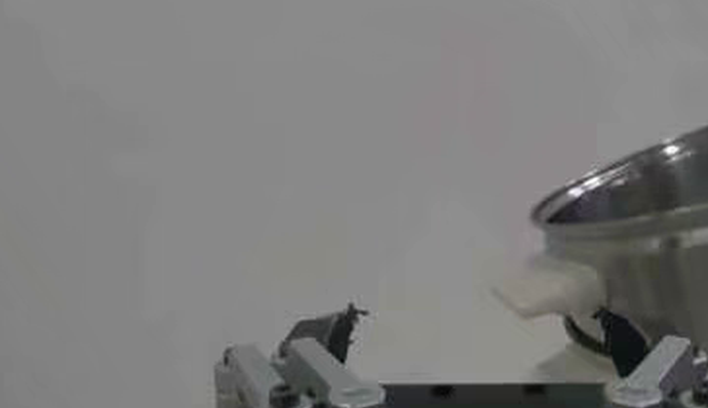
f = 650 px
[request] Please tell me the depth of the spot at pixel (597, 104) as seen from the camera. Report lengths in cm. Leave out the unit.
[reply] 73.2
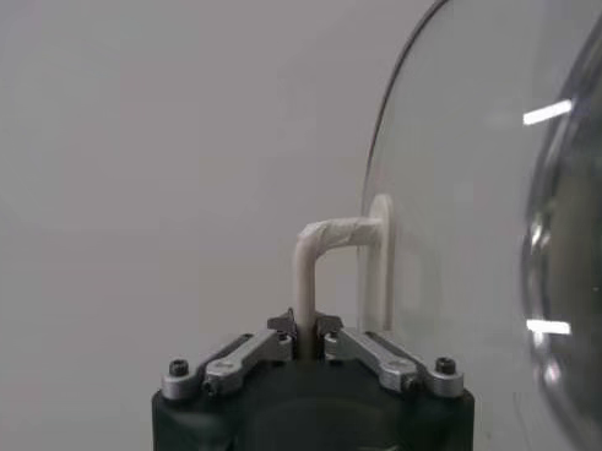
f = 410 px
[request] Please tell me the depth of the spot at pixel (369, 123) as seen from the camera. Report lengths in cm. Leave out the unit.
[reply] 59.9
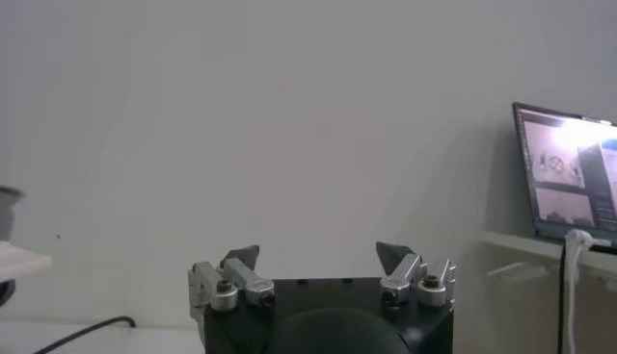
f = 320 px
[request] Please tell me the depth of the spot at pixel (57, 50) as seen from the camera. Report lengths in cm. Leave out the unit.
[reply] 50.7
